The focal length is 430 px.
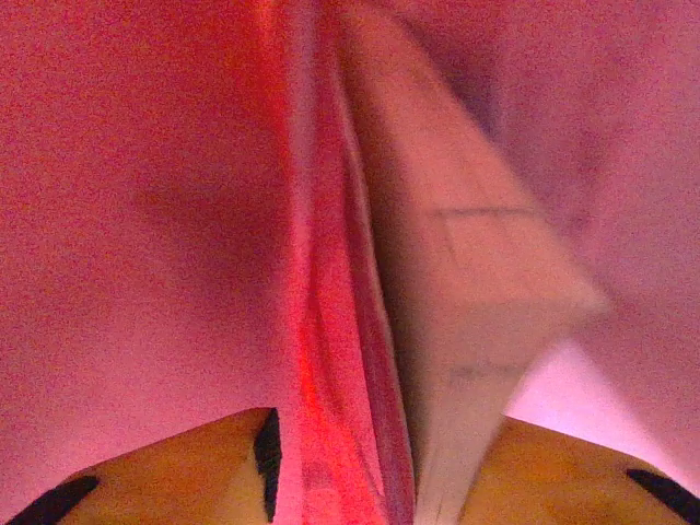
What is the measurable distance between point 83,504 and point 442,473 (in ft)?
0.173

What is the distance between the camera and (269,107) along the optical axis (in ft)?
0.353

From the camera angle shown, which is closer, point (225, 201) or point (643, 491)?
point (643, 491)

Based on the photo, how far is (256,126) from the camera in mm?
109

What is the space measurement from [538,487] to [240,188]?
0.306 feet

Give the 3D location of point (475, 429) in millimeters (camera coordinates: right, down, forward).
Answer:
(19, 26, 67)

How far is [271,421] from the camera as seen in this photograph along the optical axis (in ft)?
0.283

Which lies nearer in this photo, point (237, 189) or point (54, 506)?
point (54, 506)

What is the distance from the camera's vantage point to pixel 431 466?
69 mm

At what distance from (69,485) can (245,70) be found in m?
0.093

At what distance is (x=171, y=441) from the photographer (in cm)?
7.4

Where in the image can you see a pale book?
(470, 295)

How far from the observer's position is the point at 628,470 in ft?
0.204

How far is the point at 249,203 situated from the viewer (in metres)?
0.115

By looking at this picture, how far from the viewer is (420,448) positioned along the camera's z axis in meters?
0.070

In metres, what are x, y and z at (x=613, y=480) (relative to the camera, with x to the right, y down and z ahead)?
(0.037, 0.031, 0.060)
